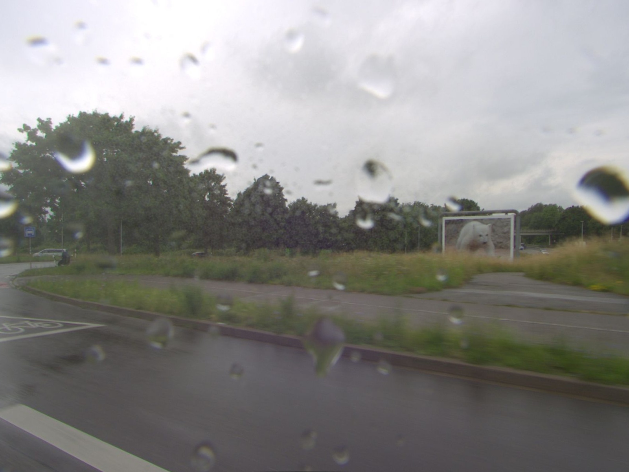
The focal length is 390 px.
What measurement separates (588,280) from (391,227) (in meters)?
53.4

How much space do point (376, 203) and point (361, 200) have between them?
2811 mm

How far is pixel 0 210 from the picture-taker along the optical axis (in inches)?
2510

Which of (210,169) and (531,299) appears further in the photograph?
(210,169)

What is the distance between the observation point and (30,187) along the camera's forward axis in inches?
1178

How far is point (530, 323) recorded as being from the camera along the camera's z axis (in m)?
6.91

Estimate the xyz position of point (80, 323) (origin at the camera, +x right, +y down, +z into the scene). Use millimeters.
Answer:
(-4734, 1699, 7604)

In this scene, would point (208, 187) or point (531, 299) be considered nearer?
point (531, 299)

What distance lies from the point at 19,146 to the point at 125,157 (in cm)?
1192

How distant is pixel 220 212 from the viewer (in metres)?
53.4

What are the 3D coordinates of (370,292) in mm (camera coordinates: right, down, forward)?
(1514, 1496, 10649)

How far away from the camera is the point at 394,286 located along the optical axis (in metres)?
11.0

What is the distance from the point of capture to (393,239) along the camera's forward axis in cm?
7108

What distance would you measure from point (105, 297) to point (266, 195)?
163 feet

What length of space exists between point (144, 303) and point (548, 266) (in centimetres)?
1551

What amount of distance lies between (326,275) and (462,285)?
442 cm

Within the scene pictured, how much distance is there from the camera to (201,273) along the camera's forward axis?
16013mm

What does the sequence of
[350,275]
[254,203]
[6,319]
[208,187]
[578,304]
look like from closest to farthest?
[6,319], [578,304], [350,275], [208,187], [254,203]

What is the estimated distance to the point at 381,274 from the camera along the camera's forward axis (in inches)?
524

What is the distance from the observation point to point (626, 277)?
39.8 ft

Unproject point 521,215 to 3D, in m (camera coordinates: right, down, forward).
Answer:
(20.96, -2.00, 40.08)

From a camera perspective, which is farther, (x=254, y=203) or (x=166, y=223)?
(x=254, y=203)

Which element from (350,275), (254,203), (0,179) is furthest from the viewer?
(254,203)
